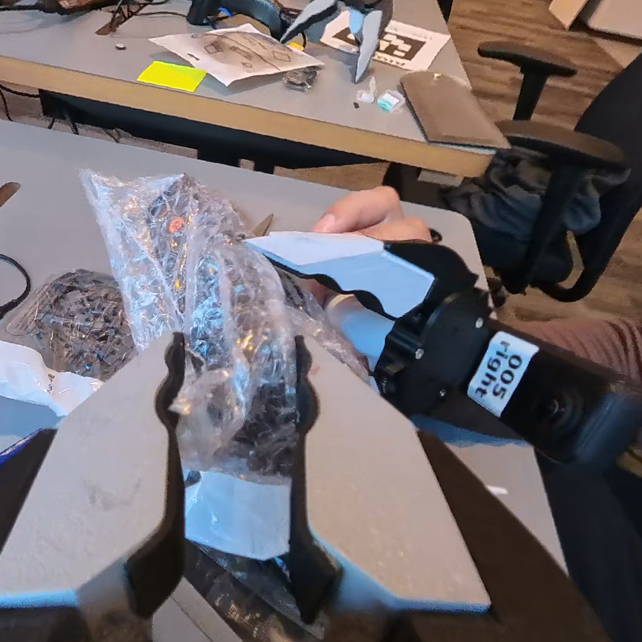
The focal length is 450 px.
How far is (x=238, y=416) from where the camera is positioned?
5.02 inches

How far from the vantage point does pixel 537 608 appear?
6.4cm

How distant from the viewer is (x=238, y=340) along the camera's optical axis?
0.441 feet

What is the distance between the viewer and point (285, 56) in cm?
71.9

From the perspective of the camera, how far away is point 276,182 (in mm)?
659

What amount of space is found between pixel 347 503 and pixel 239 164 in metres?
0.708

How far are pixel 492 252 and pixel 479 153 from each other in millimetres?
532

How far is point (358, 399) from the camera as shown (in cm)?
10.3

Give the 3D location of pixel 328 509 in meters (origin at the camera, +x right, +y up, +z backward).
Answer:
(0.001, -0.032, -0.074)

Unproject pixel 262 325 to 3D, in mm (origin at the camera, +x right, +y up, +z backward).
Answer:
(-19, -2, -138)

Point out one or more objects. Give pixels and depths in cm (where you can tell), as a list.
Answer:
- white packet [5, 376]: 27.1 cm
- office chair [629, 107]: 122.3 cm
- clear plastic bag [213, 286]
- USB cable [27, 277]

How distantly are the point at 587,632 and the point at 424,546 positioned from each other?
0.071 feet

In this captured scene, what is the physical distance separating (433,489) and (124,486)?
0.055m

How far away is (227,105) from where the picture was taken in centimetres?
61.5

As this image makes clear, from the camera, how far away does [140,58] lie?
0.659 m
